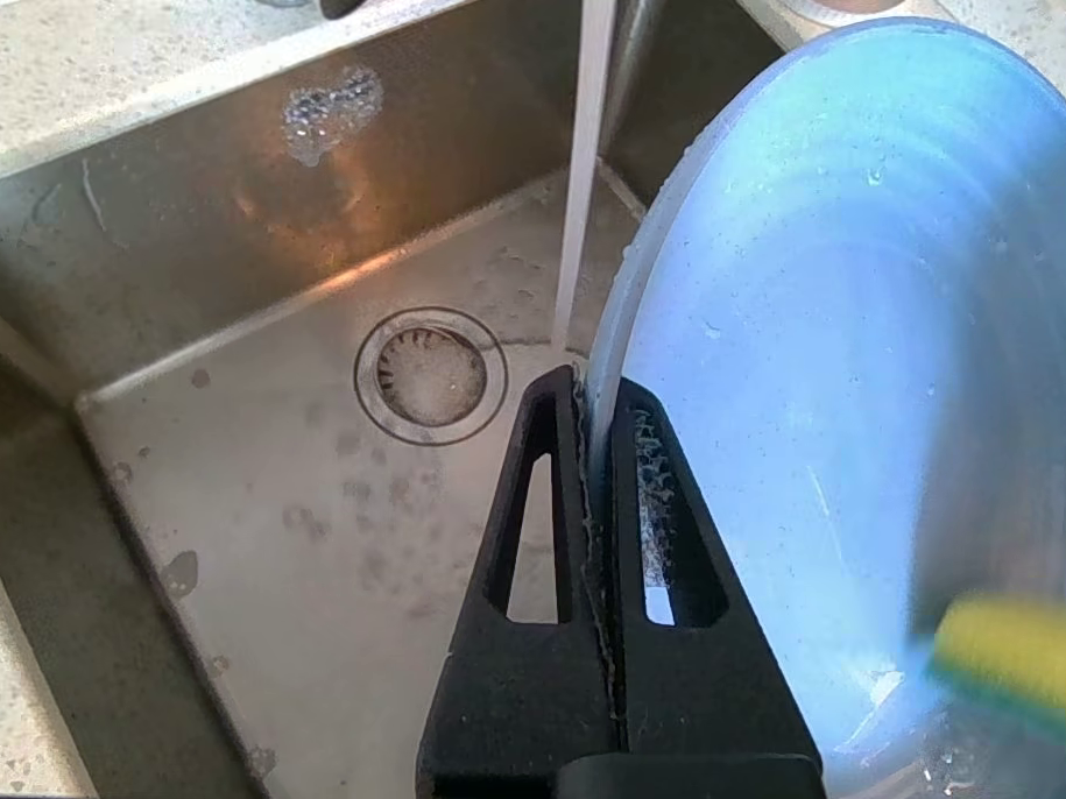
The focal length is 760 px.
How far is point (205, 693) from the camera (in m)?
0.475
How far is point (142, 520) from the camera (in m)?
0.514
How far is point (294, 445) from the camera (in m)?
0.550
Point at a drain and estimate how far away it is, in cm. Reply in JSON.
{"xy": [430, 359], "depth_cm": 58.7}
